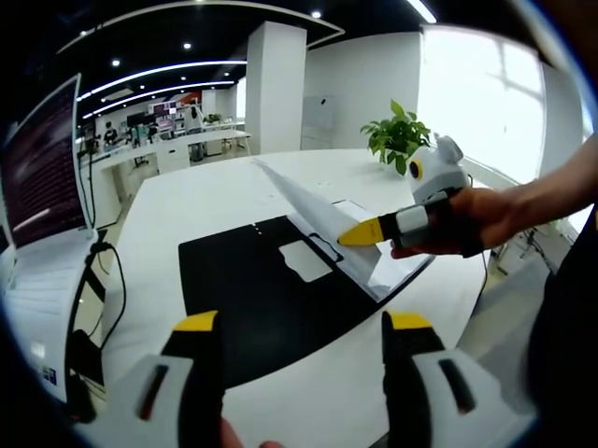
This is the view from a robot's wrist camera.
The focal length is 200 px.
### Measure the straight-line distance from the surface at 265,133 to the surface at 377,344.
A: 58.2 inches
B: 231.3 inches
C: 116.0 inches
D: 461.1 inches
C

### Range to the surface at 270,99?
A: 95.3 inches
B: 136.9 inches
C: 66.3 inches
A

### Between the surface at 331,191 and the surface at 401,261, how far is it?
A: 8.5 inches
B: 14.8 inches
B

### Find the difference in distance from the camera, the surface at 331,191 versus the surface at 396,329.
A: 22.8 inches
B: 47.2 inches
A

### the camera and the surface at 377,344 more than 4 inches apart?
A: No
B: Yes
B

### What depth does the camera see the surface at 161,164 at?
A: 68.6 inches
B: 107.7 inches
A

### How far away from the viewer does the surface at 265,133 sit?
A: 52.0 inches
B: 211.9 inches
C: 105.0 inches
C

